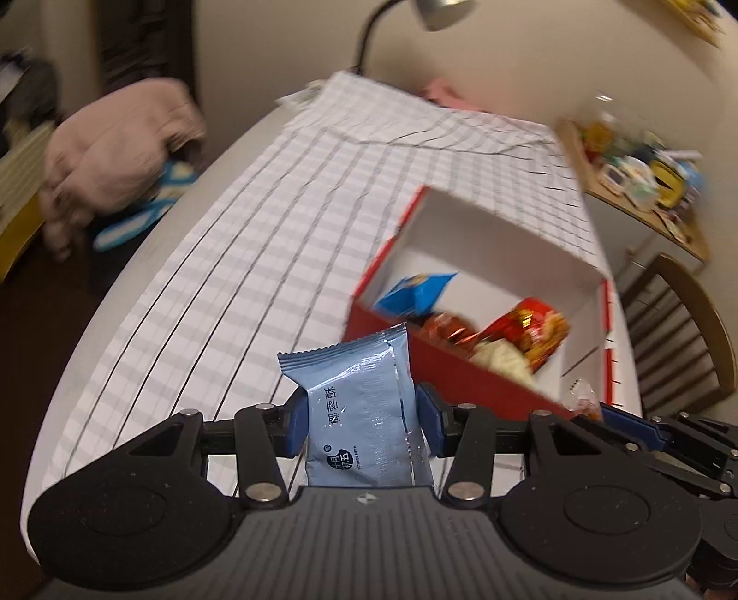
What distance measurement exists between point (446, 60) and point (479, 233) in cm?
76.0

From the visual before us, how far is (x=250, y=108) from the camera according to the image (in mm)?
1056

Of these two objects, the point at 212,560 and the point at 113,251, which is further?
the point at 113,251

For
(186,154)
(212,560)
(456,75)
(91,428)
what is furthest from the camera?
(186,154)

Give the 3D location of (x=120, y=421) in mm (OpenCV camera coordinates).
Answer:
(-262, 123, 288)

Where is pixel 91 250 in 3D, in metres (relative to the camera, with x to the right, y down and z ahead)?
(-0.818, -0.168, 0.782)

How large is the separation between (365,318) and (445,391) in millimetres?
118

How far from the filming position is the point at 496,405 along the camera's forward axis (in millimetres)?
315

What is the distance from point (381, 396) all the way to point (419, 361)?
180 mm

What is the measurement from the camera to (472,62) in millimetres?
806

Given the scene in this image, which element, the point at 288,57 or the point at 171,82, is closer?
the point at 171,82

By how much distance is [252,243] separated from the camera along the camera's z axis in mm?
458

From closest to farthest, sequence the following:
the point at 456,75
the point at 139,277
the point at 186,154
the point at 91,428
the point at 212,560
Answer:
the point at 212,560, the point at 91,428, the point at 139,277, the point at 456,75, the point at 186,154

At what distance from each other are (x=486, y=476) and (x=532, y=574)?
29 mm

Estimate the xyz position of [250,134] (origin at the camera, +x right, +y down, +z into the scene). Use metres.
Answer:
(-0.240, -0.362, 0.633)

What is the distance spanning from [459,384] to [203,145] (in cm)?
109.7

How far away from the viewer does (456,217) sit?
427mm

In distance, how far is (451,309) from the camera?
0.44 meters

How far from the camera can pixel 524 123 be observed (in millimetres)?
767

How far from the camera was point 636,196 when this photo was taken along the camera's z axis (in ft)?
2.33

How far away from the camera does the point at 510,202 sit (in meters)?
0.63

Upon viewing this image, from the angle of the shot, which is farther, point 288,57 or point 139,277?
point 288,57

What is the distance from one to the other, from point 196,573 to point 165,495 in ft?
0.07
